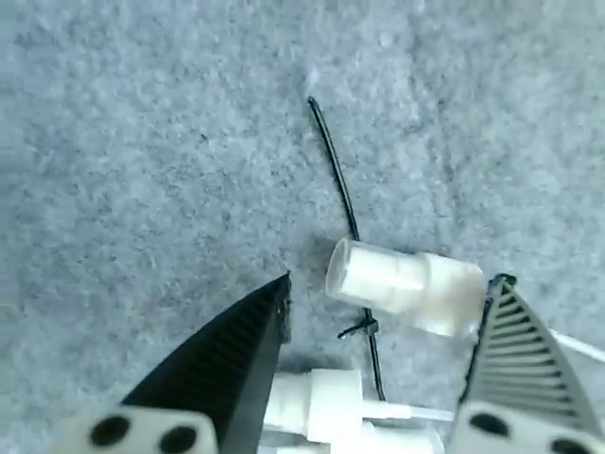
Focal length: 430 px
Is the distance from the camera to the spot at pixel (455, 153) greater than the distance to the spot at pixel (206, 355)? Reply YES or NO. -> YES
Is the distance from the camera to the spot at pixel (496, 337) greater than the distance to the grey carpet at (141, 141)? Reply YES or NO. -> NO
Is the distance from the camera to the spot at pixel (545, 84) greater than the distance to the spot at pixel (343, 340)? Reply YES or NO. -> NO
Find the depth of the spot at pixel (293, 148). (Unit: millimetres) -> About 124 mm.
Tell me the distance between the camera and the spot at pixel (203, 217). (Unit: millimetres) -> 131 mm or so.
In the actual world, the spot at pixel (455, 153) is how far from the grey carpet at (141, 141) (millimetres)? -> Estimated: 91 mm.
